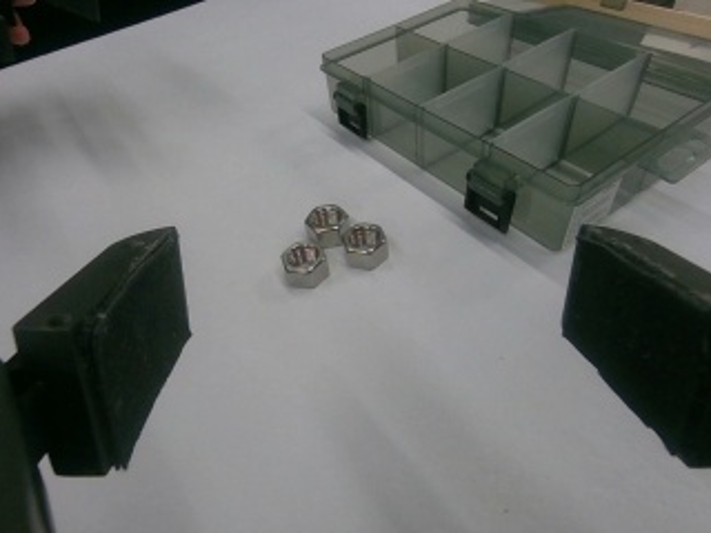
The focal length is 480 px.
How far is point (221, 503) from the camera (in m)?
0.169
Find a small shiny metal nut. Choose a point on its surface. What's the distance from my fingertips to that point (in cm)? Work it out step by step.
Where the fingertips would meet: pixel (379, 294), depth ≈ 11.2 cm
Small shiny metal nut: pixel (327, 220), depth ≈ 26.1 cm
Ahead = object depth − fingertip depth = 26.1 − 11.2 = 14.9 cm
Right of the fingertips ≈ -1.6 cm
Down from the fingertips ≈ -3.1 cm
Total distance = √(ahead² + right² + down²) = √(14.9² + (-1.6)² + (-3.1)²) = 15.3 cm
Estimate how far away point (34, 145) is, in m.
0.364
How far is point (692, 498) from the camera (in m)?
0.154
